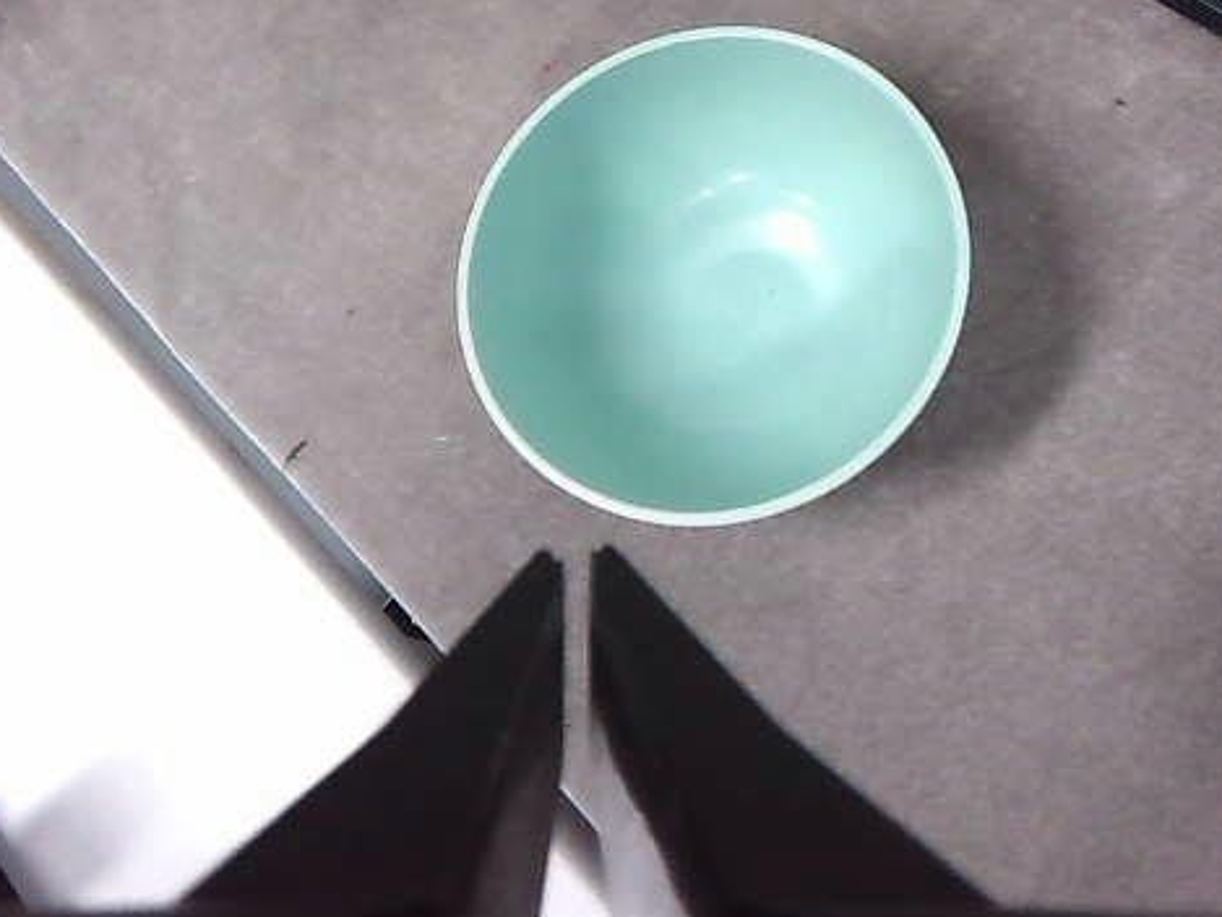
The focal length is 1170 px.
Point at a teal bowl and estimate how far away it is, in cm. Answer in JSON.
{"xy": [715, 259], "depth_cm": 32.3}
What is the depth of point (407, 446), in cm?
34.2
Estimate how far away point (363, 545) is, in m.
0.338
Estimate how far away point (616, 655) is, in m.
0.097
